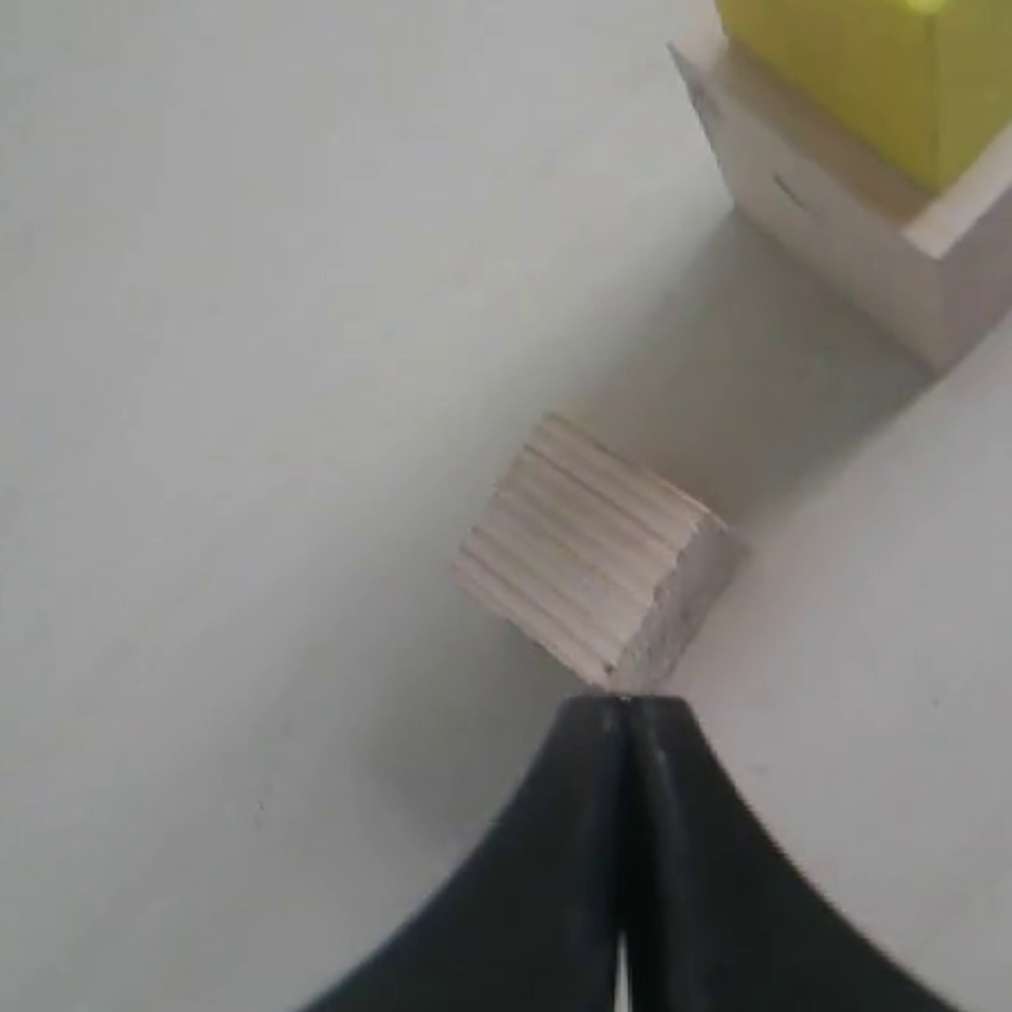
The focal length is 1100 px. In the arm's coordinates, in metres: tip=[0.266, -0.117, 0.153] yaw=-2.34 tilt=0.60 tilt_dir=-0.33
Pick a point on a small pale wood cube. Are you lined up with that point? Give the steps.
Small pale wood cube: at (590, 552)
Where the gripper would land, going straight down: (818, 725)
Gap right in the image: about -0.048 m
Gap up in the image: about 0.041 m
Image right, in the arm's axes = (cos(yaw), sin(yaw)) = (cos(-2.34), sin(-2.34)) = (-0.696, -0.718)
Image up, in the arm's axes = (-sin(yaw), cos(yaw)) = (0.718, -0.696)
Move = gap right * image right + gap up * image up = -0.048 * (-0.696, -0.718) + 0.041 * (0.718, -0.696) = (0.063, 0.006) m
Target = tip + move = (0.266, -0.117) + (0.063, 0.006) = (0.329, -0.111) m
Length of the move = sqrt(0.063^2 + 0.006^2) = 0.063 m
Lined up (within 0.02 m)? 0.063 >= 0.02, so no
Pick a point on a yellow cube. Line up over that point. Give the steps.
Yellow cube: at (928, 79)
Where the gripper would land, going straight down: (818, 725)
Gap right in the image: about 0.034 m
Gap up in the image: about 0.109 m
Image right, in the arm's axes = (cos(yaw), sin(yaw)) = (cos(-2.34), sin(-2.34)) = (-0.696, -0.718)
Image up, in the arm's axes = (-sin(yaw), cos(yaw)) = (0.718, -0.696)
Move = gap right * image right + gap up * image up = 0.034 * (-0.696, -0.718) + 0.109 * (0.718, -0.696) = (0.055, -0.100) m
Target = tip + move = (0.266, -0.117) + (0.055, -0.100) = (0.321, -0.217) m
Length of the move = sqrt(0.055^2 + (-0.100)^2) = 0.114 m
Lined up before moving (within 0.02 m)? 0.114 >= 0.02, so no
